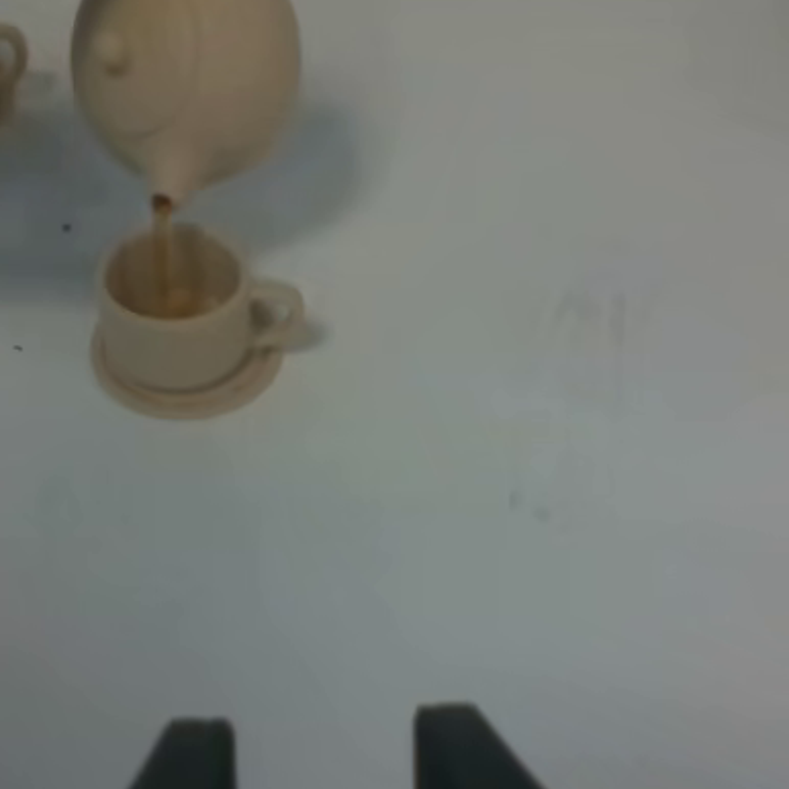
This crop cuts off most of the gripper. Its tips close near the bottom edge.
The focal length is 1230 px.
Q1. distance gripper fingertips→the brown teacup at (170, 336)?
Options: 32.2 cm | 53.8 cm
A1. 32.2 cm

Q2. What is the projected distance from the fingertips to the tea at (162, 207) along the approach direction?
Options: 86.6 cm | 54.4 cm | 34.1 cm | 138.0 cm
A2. 34.1 cm

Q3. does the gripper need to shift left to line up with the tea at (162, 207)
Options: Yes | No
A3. Yes

